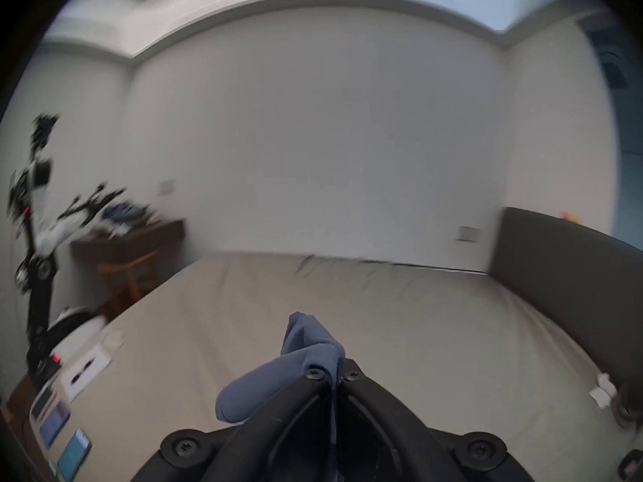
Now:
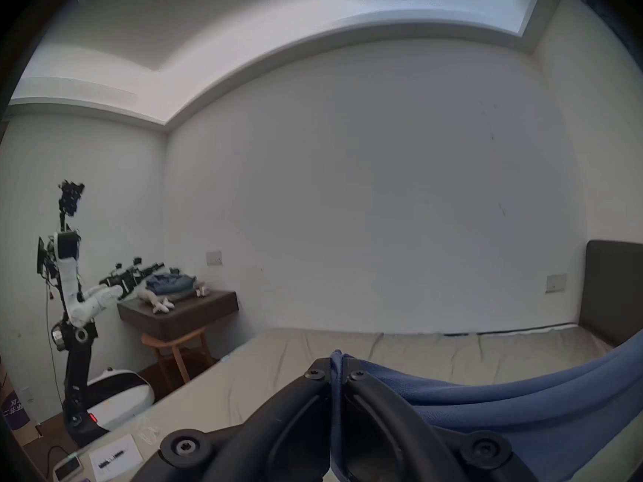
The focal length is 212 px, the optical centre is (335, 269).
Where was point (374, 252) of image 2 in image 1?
[310, 186]
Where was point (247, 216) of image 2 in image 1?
[202, 149]
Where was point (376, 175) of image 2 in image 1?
[321, 123]
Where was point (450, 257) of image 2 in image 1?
[373, 197]
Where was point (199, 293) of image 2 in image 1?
[150, 221]
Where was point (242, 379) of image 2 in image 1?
[192, 286]
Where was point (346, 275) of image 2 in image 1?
[285, 204]
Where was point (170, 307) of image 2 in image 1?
[125, 232]
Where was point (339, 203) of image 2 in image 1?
[285, 143]
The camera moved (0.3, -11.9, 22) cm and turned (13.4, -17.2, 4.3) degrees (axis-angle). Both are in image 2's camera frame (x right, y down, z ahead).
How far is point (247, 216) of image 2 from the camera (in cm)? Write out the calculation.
In image 1: (202, 149)
Lens distortion: too large to triangulate
Estimated depth ≈ 123.7 cm
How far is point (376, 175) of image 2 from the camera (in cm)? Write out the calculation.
In image 1: (321, 123)
Lens distortion: too large to triangulate
Estimated depth ≈ 97.9 cm
